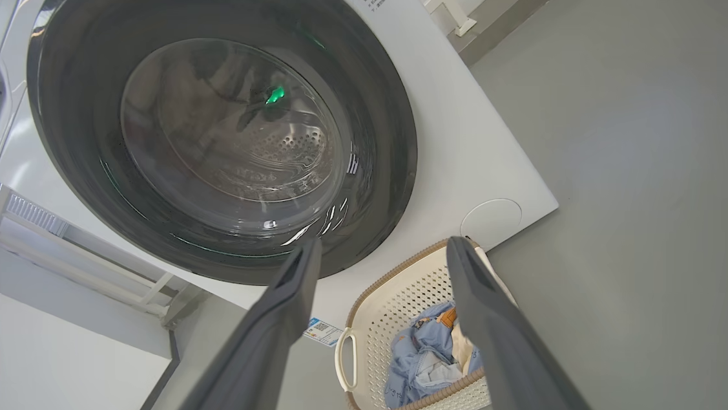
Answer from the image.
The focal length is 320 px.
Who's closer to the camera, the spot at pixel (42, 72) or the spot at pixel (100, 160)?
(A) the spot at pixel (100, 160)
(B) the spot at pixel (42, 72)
(B)
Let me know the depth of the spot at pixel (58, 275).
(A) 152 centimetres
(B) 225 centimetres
(A)
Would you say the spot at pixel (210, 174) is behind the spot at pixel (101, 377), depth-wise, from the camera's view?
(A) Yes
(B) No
(B)
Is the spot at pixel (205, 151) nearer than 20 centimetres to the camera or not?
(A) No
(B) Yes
(A)
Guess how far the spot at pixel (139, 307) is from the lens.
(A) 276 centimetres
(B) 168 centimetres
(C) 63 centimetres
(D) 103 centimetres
(B)
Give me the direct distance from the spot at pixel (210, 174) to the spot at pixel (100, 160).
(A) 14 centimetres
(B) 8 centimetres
(A)
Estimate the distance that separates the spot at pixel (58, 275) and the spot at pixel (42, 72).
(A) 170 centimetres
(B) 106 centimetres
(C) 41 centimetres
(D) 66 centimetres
(A)
